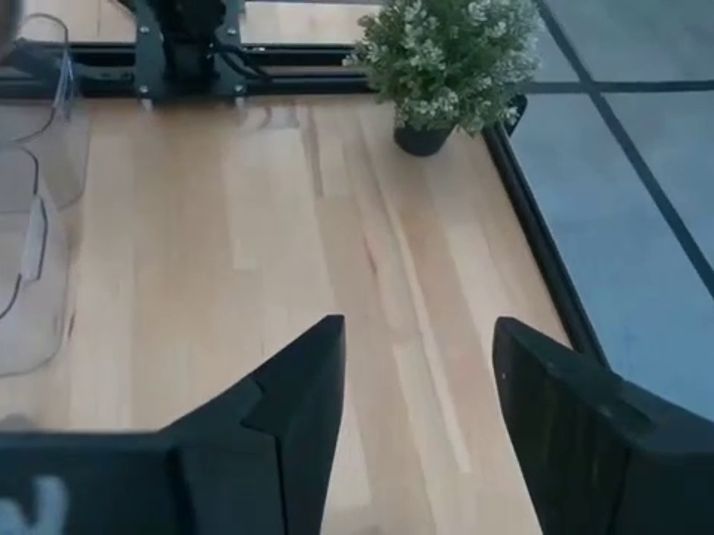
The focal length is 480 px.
How far from the small potted plant at [448, 60] is the spot at [638, 64], in inches? No need to be exact. 94 inches.
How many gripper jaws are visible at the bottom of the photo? Two gripper jaws are visible.
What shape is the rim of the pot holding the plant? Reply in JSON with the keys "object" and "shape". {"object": "plant pot", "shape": "round"}
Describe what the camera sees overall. The camera looks down at a light wooden tabletop with dark gripper jaws in the foreground. There is greenery at the back and clear plastic containers along the left side. A black frame edges the table, with a grey-blue tiled surface beyond it on the right.
How far is the small potted plant at [448, 60] from where the picture was taken, in inches? No need to be exact. 18 inches.
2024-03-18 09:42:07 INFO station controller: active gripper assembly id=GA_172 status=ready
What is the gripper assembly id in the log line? The gripper assembly id is GA_172.
